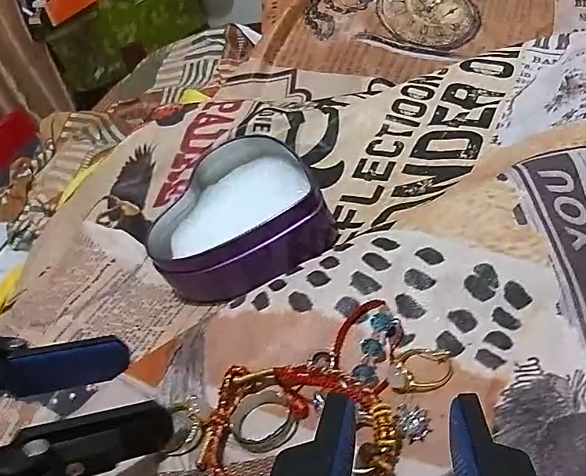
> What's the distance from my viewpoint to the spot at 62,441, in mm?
126 millimeters
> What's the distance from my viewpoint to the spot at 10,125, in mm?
1123 millimeters
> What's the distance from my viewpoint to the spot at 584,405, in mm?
123 millimeters
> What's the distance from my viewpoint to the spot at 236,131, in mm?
362 millimeters
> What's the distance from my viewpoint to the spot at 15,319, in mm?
301 millimeters
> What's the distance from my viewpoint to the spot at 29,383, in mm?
163 millimeters
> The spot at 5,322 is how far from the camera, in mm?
308 millimeters
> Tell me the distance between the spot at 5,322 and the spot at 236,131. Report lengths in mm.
223 millimeters
